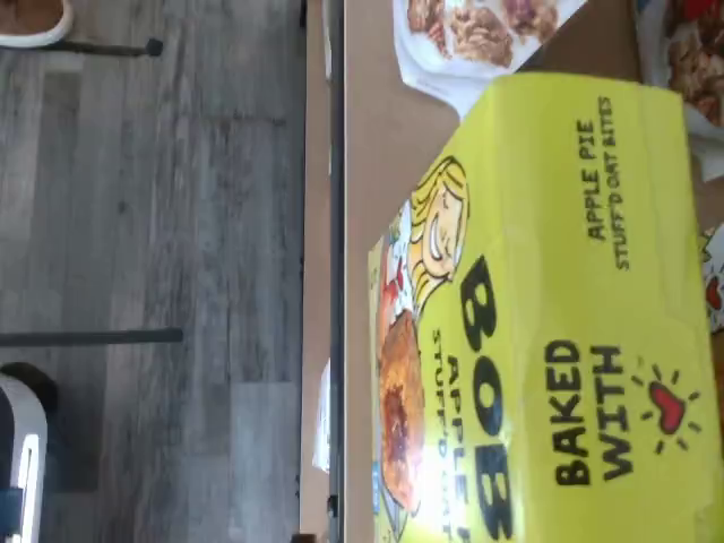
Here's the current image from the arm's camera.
farther-by the spot at pixel [181, 276] vs the spot at pixel [673, 205] (cm):
85.5
closest to lens, the spot at pixel [167, 421] or the spot at pixel [470, 362]:
spot at pixel [470, 362]
sensor-to-spot at pixel [397, 459] distance (cm):
23.1
true distance the spot at pixel [167, 421] to the spot at pixel [397, 459] (cm):
79.2
the spot at pixel [239, 84] distance from viewpoint (cm):
109.6
